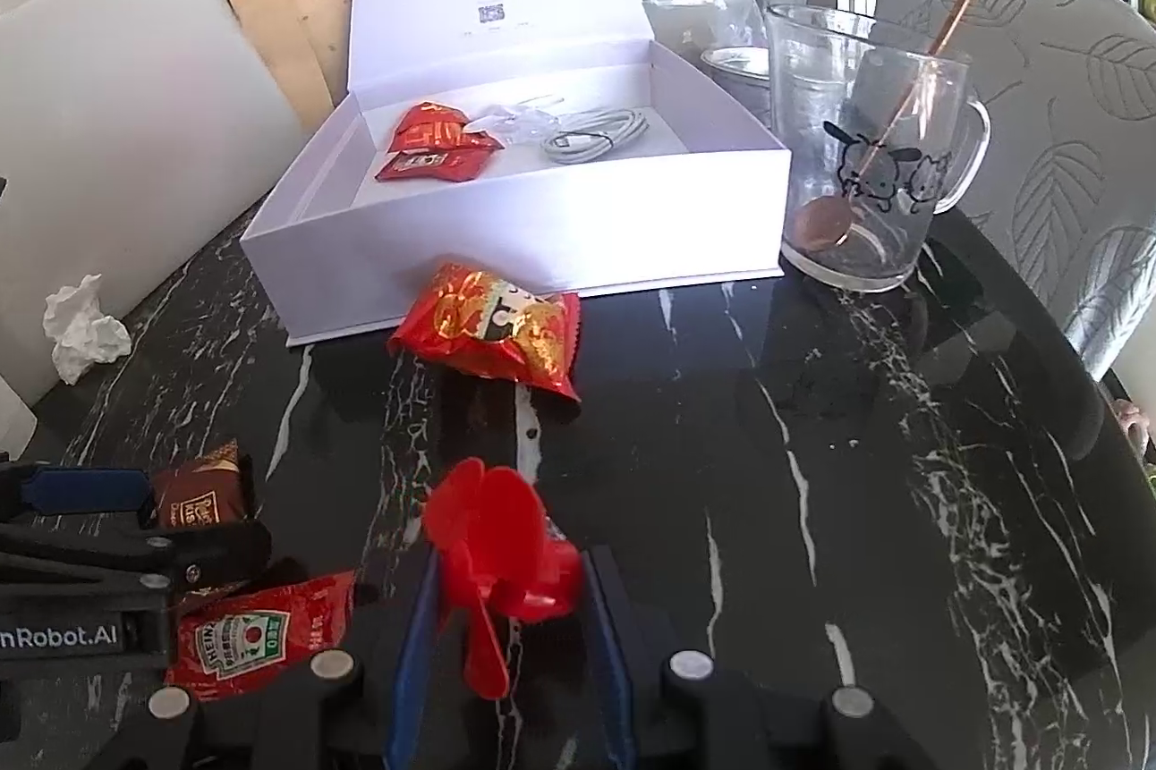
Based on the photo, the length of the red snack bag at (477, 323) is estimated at 2 inches.
